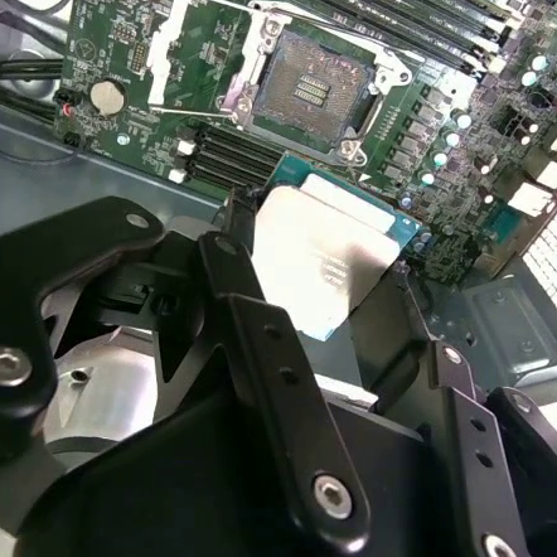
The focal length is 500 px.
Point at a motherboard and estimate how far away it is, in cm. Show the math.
Location: (421, 93)
Edges: (57, 134), (551, 134)
Span in pixels = 551 − 57 = 494 px
Actual span ≈ 31.1 cm
Depth = focal length × actual span ÷ span in pixels = 500 × 31.1 ÷ 494 = 31.5 cm
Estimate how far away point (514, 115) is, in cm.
30.1
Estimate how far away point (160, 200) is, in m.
0.316
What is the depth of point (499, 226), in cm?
34.2
